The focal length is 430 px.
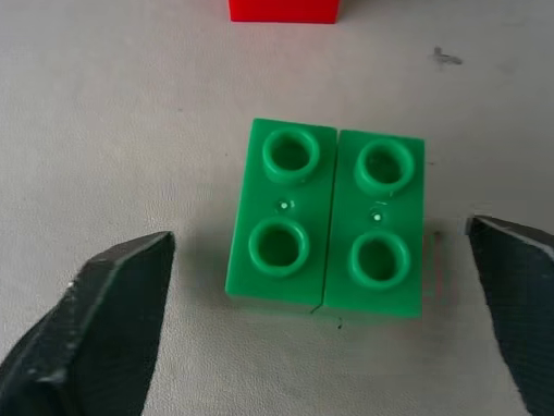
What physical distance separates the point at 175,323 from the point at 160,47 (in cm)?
7.6

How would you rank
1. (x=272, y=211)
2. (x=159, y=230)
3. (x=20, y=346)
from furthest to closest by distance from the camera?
(x=159, y=230) → (x=272, y=211) → (x=20, y=346)

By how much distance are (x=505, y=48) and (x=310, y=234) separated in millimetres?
88

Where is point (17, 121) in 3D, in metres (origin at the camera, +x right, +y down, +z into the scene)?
(-0.070, -0.023, 0.116)

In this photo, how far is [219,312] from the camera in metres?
0.101

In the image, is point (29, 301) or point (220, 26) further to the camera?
point (220, 26)

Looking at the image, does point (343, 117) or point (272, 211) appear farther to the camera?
point (343, 117)

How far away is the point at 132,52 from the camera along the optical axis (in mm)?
122

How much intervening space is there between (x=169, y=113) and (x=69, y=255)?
0.044m

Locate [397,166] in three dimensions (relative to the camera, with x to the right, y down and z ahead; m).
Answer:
(0.024, -0.008, 0.087)

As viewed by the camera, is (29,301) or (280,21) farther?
(280,21)

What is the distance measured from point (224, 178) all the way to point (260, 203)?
0.029m

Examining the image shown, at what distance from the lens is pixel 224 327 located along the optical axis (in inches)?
3.93

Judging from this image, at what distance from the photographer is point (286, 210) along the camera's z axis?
84 mm

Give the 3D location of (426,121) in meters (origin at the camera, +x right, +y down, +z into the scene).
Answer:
(0.040, -0.023, 0.115)

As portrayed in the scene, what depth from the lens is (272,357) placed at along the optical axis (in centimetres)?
9.8

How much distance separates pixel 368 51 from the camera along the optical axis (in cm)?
12.2

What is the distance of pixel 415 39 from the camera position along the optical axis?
0.404 feet

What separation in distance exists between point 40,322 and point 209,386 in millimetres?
42

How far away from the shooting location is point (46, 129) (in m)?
0.116

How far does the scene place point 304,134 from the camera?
0.087 m

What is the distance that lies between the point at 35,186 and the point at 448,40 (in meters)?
0.120

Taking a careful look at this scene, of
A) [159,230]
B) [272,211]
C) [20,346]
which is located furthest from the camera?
[159,230]
